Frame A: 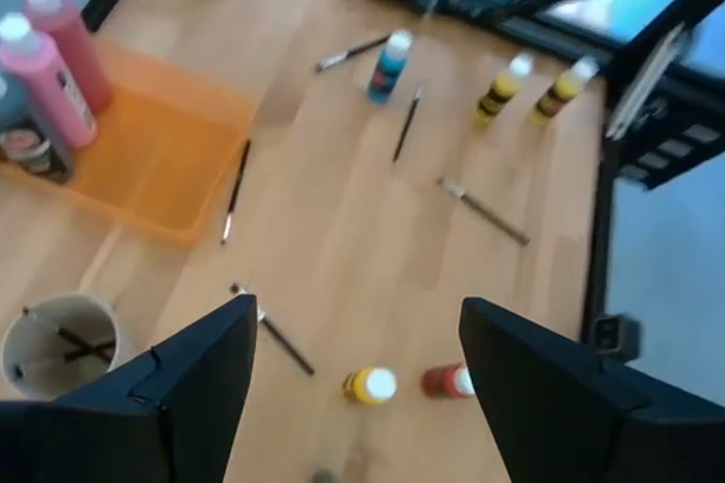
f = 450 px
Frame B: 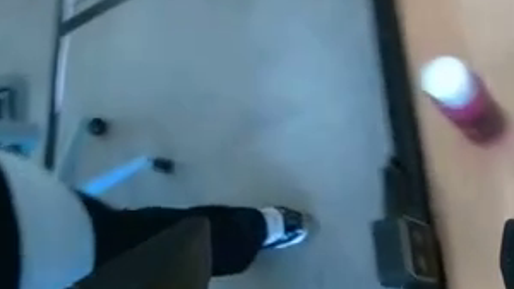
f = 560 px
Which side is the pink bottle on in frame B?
Right.
